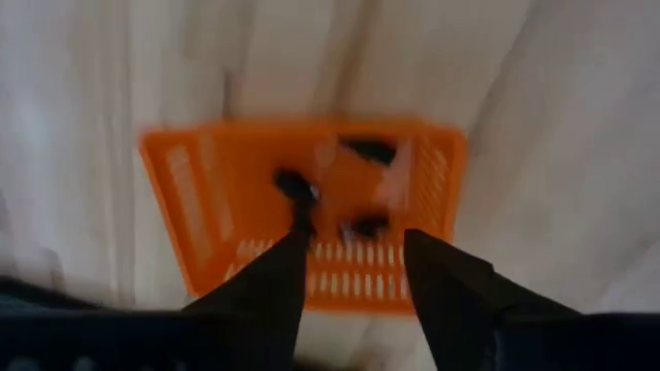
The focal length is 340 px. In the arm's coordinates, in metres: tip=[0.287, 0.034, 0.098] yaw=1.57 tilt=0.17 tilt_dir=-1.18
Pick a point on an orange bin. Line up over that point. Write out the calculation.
Orange bin: pixel (211, 163)
Going straight down, the gripper lands at: (376, 153)
Error right in the picture ≈ -0.103 m
Error up in the picture ≈ -0.008 m
Picture right, in the arm's axes = (cos(yaw), sin(yaw)) = (cos(1.57), sin(1.57)) = (0.001, 1.000)
Picture up, in the arm's axes = (-sin(yaw), cos(yaw)) = (-1.000, 0.001)
Move = error right × picture right + error up × picture up = -0.103 × (0.001, 1.000) + (-0.008) × (-1.000, 0.001) = (0.008, -0.103) m
New position = tip + move = (0.287, 0.034) + (0.008, -0.103) = (0.295, -0.069) m
Distance to move = √(0.008² + (-0.103)²) = 0.103 m
Lined up to begin with (within 0.02 m)? 0.103 ≥ 0.02, so no
